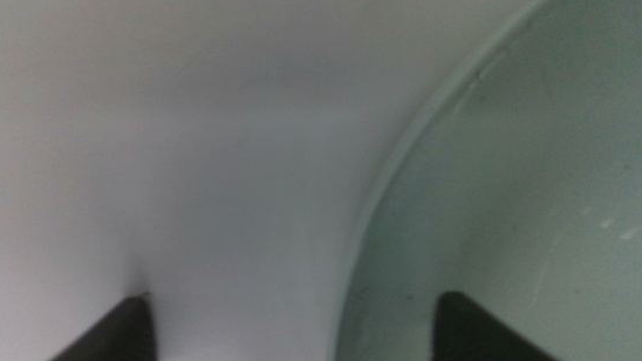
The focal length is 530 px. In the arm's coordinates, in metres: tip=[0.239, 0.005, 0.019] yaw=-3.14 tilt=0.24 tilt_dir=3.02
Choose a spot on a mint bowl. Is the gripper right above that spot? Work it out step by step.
Mint bowl: at (510, 203)
Where the gripper would land: (290, 336)
Offset right in the picture ≈ 0.049 m
Offset up in the picture ≈ 0.028 m
Picture right, in the arm's axes = (cos(yaw), sin(yaw)) = (cos(-3.14), sin(-3.14)) = (-1.000, -0.002)
Picture up, in the arm's axes = (-sin(yaw), cos(yaw)) = (0.002, -1.000)
Move = offset right · picture right + offset up · picture up = 0.049 · (-1.000, -0.002) + 0.028 · (0.002, -1.000) = (-0.049, -0.028) m
Target = tip + move = (0.239, 0.005) + (-0.049, -0.028) = (0.190, -0.023) m
Distance to move = √((-0.049)² + (-0.028)²) = 0.056 m
Lined up (within 0.02 m)? 0.056 ≥ 0.02, so no
